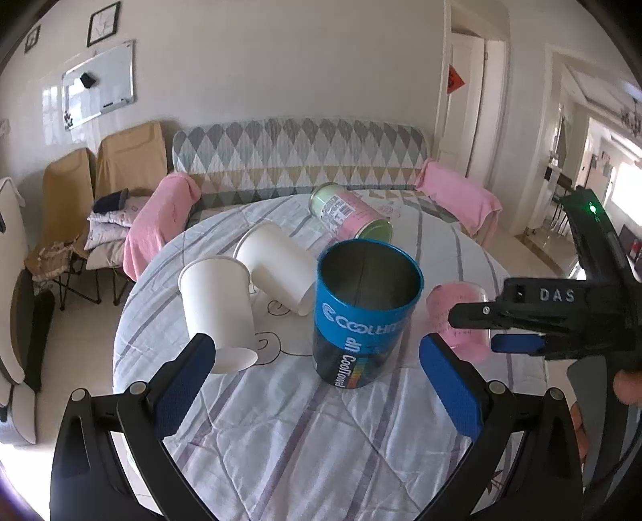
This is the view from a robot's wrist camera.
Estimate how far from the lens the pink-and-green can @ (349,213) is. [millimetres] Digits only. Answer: 305
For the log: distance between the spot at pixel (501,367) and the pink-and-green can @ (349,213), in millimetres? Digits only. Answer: 257
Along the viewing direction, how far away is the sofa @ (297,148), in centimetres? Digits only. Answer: 121.4
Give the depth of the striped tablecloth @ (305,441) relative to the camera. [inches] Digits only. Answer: 5.8
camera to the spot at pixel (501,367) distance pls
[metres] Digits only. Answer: 0.185
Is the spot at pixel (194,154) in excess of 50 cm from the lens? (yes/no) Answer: Yes.
